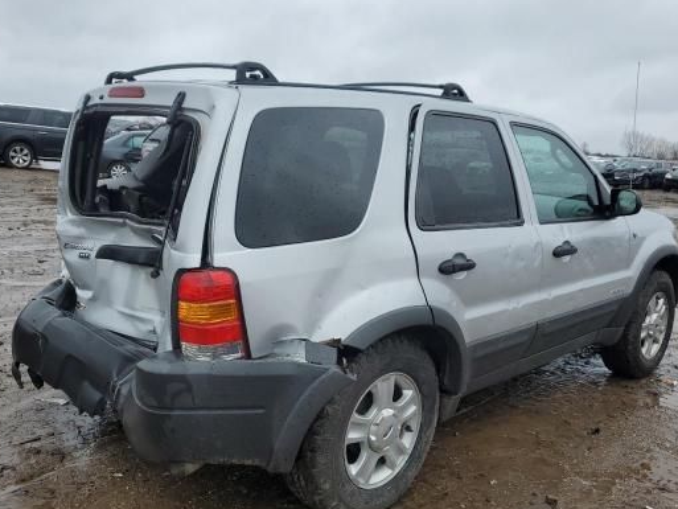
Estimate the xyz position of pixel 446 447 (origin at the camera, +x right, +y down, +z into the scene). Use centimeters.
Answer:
(59, 106, 380)

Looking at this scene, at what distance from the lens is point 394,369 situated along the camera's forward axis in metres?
2.99

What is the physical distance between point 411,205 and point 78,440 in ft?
7.30

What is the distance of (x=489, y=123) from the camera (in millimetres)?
3711

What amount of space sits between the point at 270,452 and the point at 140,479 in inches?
42.4

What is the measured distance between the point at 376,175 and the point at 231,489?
5.35 ft

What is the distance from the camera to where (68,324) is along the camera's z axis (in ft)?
10.7

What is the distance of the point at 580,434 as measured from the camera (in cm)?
404

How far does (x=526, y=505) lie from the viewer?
321 centimetres

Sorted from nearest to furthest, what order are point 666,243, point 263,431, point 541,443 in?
point 263,431
point 541,443
point 666,243

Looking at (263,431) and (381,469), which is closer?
(263,431)

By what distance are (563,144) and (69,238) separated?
2.94m

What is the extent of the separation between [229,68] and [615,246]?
8.91 ft

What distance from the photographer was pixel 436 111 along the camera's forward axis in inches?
133

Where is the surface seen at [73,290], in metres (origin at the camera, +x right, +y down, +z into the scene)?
(-1.37, 0.18, 3.56)

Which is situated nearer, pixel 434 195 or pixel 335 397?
pixel 335 397

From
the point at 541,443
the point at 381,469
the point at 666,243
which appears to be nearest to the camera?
the point at 381,469

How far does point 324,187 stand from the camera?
2.86m

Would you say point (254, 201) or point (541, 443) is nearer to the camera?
point (254, 201)

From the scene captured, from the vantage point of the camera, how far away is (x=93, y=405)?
9.45 ft

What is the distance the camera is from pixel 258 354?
261 centimetres

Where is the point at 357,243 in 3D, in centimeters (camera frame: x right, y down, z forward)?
(8, -4, 286)

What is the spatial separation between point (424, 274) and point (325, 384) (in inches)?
29.5
